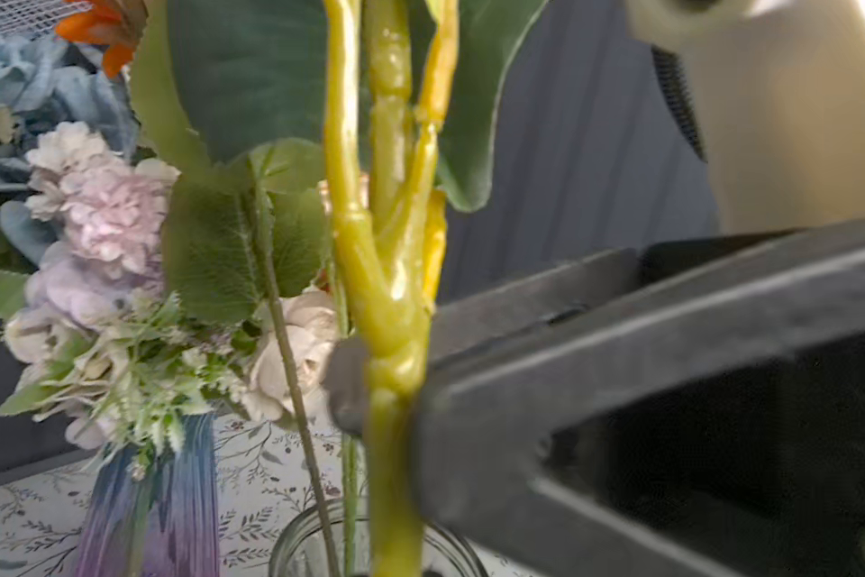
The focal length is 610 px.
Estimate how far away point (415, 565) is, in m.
0.079
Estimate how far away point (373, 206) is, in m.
0.086
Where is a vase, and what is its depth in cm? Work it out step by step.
Location: (148, 574)
Endpoints: (77, 548), (218, 548)
Apparent size = 218 − 77 = 141 px
True size ≈ 9.2 cm
Depth = focal length × true size / apparent size = 610 × 9.2 / 141 = 39.8 cm
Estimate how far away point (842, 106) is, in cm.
10.1
